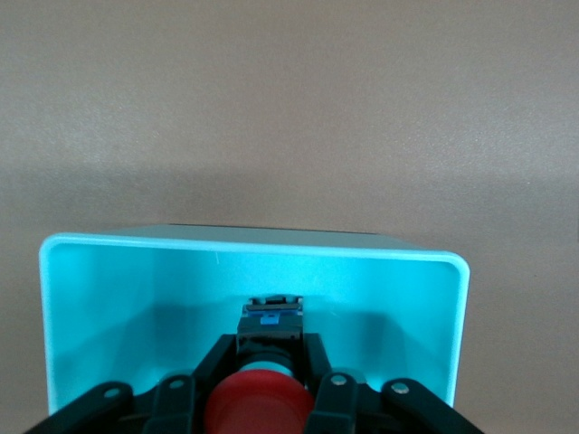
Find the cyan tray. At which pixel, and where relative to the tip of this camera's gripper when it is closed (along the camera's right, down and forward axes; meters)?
[253,246], offset (-0.004, -0.052, -0.029)

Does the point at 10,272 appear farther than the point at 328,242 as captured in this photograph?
Yes

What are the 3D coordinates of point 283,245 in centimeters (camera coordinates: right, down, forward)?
(-0.3, 1.0, 13.7)

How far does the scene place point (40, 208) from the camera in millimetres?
187

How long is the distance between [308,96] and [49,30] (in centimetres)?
13.3

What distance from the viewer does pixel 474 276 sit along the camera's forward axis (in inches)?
7.40

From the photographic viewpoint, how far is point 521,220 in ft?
0.599

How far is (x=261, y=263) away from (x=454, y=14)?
0.512 feet

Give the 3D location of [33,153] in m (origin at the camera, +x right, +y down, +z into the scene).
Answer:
(-0.137, -0.036, 0.183)

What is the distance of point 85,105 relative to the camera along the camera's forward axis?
179 millimetres

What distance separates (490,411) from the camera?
0.656ft

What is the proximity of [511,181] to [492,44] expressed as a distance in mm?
68

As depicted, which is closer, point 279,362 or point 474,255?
point 279,362

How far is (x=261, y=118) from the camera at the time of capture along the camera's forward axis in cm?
17.8

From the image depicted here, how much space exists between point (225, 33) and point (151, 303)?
0.146 m

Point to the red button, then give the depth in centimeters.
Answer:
(258, 407), 10.2 centimeters

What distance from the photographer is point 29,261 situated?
0.630ft

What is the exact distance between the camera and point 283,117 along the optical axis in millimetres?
178
